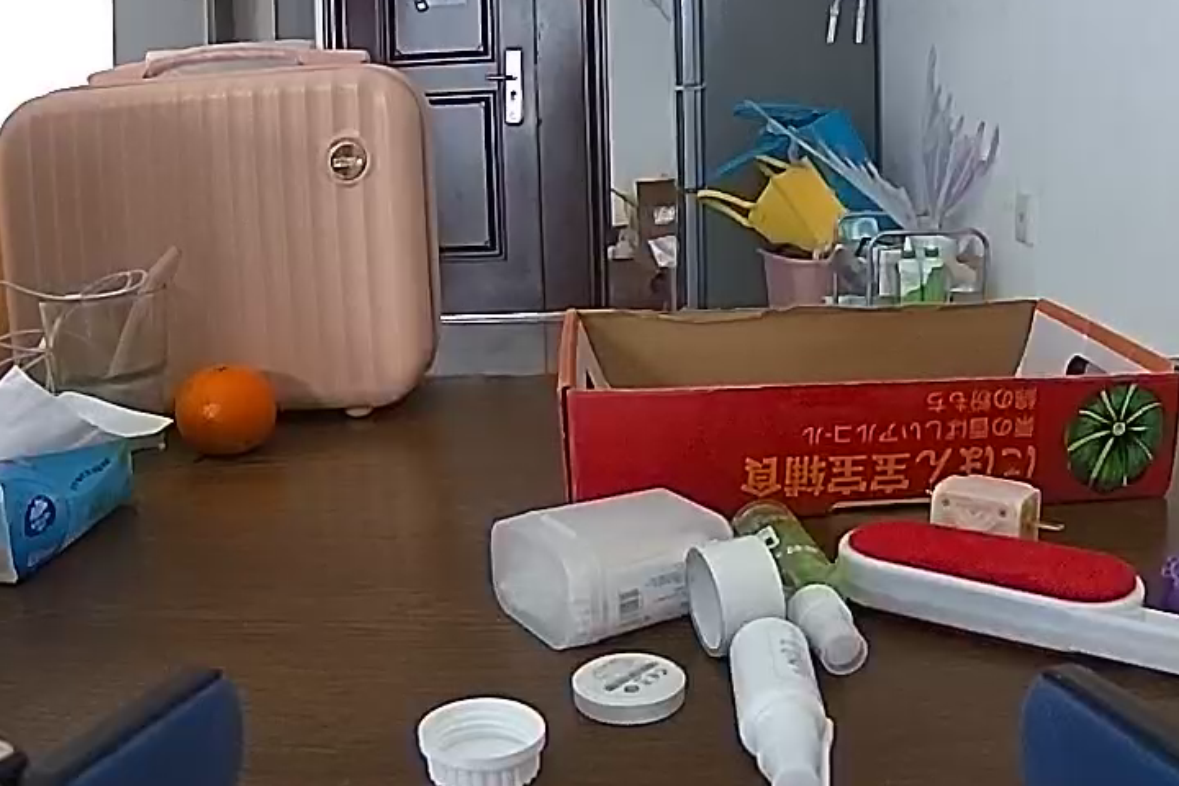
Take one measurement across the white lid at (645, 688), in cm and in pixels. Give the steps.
Physical size ≈ 4.0 cm
Endpoints: (573, 688), (685, 688)
Size in the image = 685 − 573 = 112 px
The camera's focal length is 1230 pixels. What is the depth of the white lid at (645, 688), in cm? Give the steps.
Depth = focal length × physical size / size in the image = 1230 × 4.0 / 112 = 43.9 cm
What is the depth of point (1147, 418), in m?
0.61
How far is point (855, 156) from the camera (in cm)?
292.7
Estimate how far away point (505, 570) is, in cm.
50.7
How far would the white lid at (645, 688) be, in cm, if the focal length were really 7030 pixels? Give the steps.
Depth = focal length × physical size / size in the image = 7030 × 4.0 / 112 = 251.1 cm
